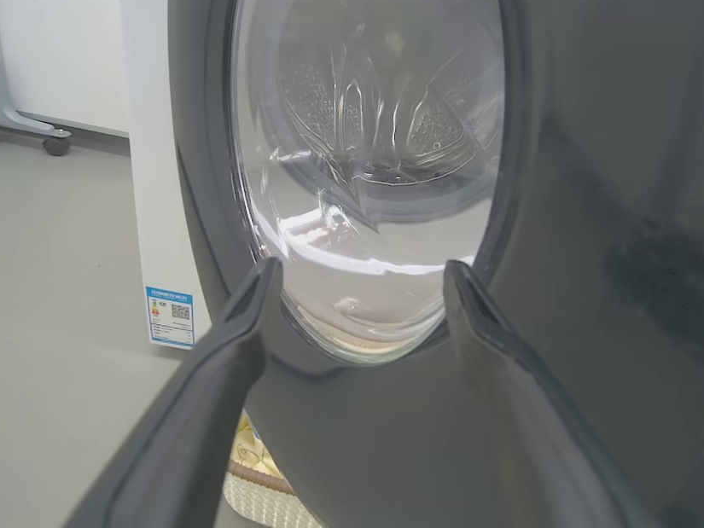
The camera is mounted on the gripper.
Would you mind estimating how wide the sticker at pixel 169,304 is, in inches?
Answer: Roughly 2.5 inches.
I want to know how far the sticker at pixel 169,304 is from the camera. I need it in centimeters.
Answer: Close to 56.6 centimeters.
